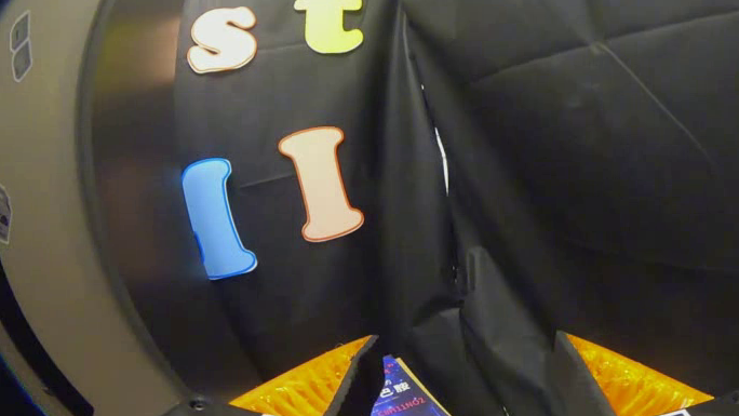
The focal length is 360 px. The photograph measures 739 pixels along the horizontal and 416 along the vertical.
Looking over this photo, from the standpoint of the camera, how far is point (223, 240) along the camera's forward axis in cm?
76.2

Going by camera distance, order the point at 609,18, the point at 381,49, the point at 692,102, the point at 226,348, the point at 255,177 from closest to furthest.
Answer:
the point at 692,102, the point at 609,18, the point at 226,348, the point at 255,177, the point at 381,49

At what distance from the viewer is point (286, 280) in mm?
845

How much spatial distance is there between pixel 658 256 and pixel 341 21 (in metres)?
1.017

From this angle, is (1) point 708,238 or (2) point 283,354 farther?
(2) point 283,354

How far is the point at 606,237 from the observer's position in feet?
1.528

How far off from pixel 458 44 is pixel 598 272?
63.4cm

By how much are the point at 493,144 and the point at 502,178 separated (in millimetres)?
88

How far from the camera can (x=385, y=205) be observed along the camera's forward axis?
0.968m

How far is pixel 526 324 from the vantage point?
0.795 m

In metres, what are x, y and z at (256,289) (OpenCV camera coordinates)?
(-0.291, 0.223, 0.809)

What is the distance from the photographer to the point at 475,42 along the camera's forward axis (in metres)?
0.636

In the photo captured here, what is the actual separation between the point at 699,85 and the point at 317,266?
89.2 cm

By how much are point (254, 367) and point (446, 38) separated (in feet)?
3.141

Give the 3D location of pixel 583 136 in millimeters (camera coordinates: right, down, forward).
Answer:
(330, -129, 452)

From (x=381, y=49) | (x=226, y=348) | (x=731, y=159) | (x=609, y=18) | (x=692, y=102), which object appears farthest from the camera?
(x=381, y=49)

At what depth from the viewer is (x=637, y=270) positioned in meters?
0.418

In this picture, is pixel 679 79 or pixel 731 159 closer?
pixel 731 159

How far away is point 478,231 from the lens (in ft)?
2.857

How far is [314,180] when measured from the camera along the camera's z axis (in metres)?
0.871

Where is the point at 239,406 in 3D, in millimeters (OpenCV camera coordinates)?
(-46, 68, 85)

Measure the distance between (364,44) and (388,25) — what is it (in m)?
0.123

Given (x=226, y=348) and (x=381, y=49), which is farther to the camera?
(x=381, y=49)
